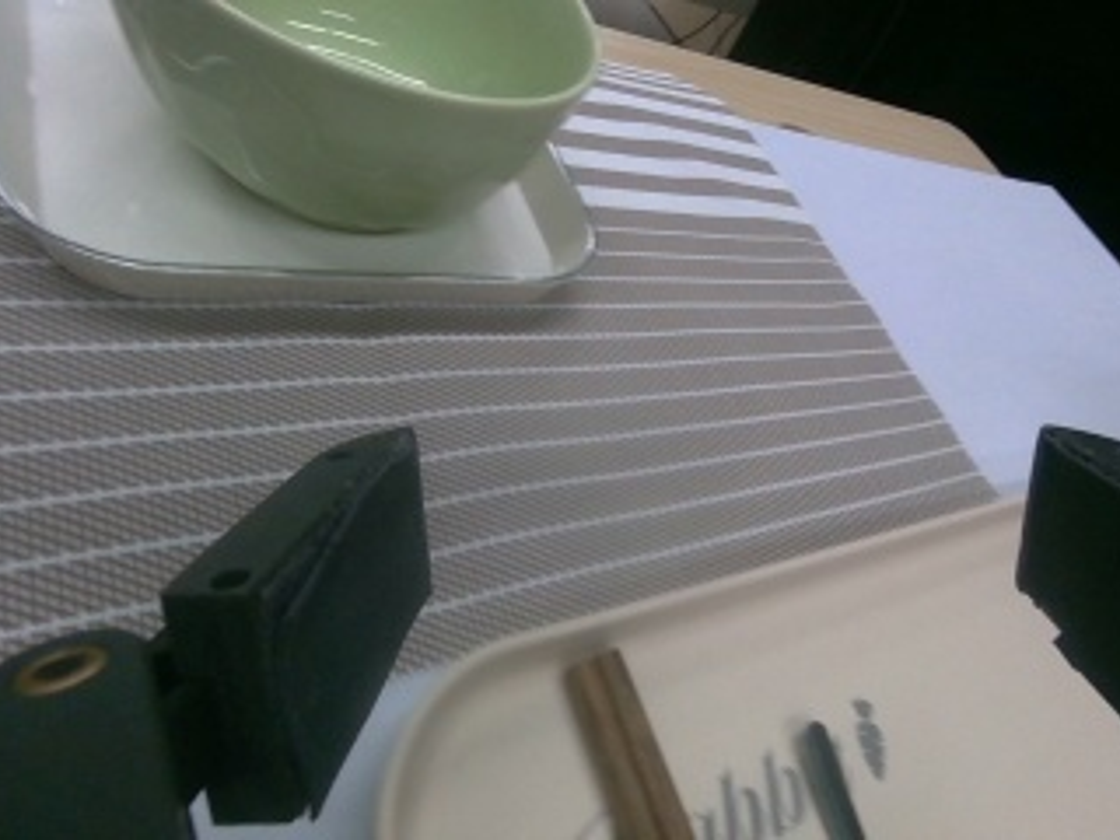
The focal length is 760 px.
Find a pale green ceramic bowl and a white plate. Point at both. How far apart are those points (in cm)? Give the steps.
Pale green ceramic bowl: pixel (376, 106), depth: about 16.2 cm
White plate: pixel (134, 208), depth: about 18.9 cm
Difference in the image plane: about 7.2 cm
Depth difference = 18.9 - 16.2 = 2.7 cm
Straight-line distance = sqrt(difference in the image plane^2 + depth difference^2) = sqrt(7.2^2 + 2.7^2) = 7.7 cm
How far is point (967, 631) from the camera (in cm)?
24.2
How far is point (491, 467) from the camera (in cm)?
19.7
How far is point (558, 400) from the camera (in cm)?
22.2
